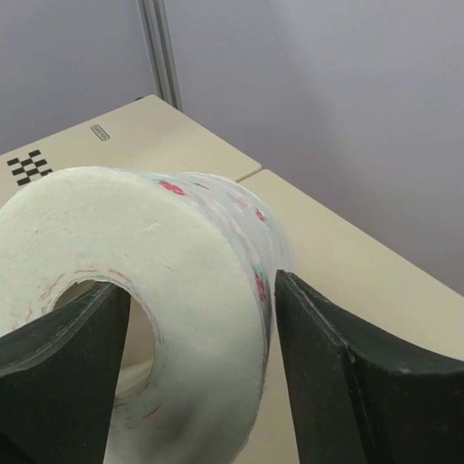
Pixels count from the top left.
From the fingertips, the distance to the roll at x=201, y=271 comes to 36 millimeters.
